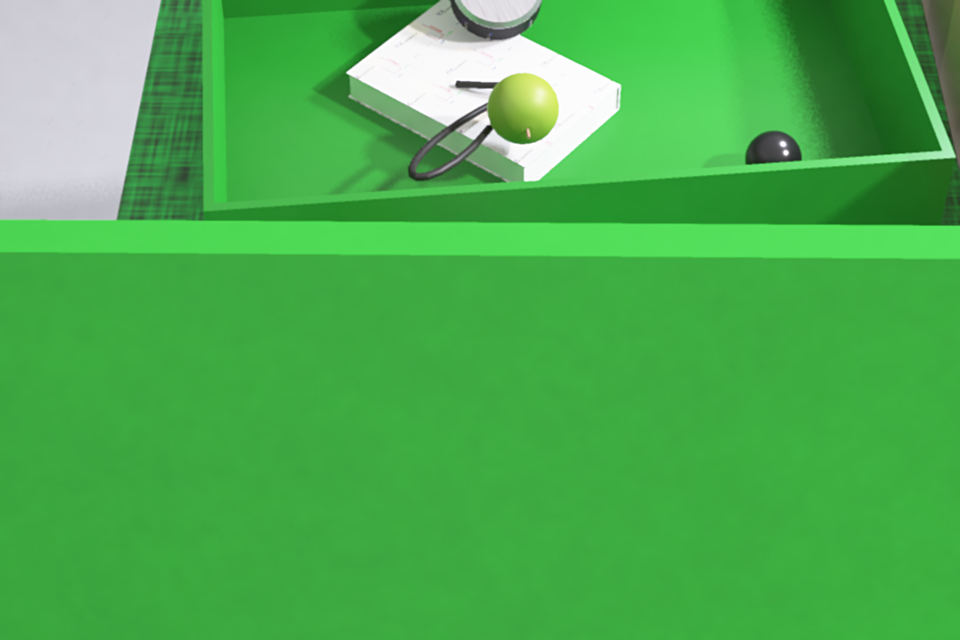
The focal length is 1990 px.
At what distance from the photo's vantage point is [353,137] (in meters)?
1.786

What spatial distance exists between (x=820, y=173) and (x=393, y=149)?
0.398 metres

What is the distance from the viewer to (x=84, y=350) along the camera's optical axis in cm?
89.7

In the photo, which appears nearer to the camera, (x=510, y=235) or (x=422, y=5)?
(x=510, y=235)

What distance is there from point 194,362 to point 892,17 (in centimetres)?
98.6

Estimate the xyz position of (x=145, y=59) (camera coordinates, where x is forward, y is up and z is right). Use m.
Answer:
(2.963, 0.389, -0.499)

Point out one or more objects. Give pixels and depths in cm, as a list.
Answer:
- book [434, 102]: 177.4 cm

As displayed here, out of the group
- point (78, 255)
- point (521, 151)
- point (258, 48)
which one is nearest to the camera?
point (78, 255)

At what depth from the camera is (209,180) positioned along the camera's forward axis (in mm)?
1576

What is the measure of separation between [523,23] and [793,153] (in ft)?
0.928

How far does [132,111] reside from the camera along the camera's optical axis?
9.457ft

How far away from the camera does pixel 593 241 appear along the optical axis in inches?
33.63

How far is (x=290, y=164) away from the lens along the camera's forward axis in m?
1.762

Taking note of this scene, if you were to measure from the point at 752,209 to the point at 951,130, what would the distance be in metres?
0.322

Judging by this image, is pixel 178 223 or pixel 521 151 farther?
pixel 521 151

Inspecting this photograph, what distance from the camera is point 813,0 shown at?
6.296 ft

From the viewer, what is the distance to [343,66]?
1.854 meters

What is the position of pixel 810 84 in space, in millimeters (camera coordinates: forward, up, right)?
(1833, 217, 305)
